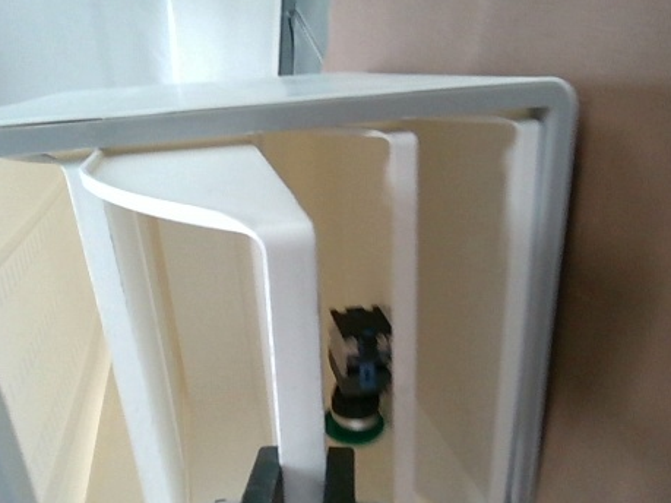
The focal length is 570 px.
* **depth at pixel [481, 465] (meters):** 0.352
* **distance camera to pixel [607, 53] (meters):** 0.259
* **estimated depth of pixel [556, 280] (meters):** 0.298
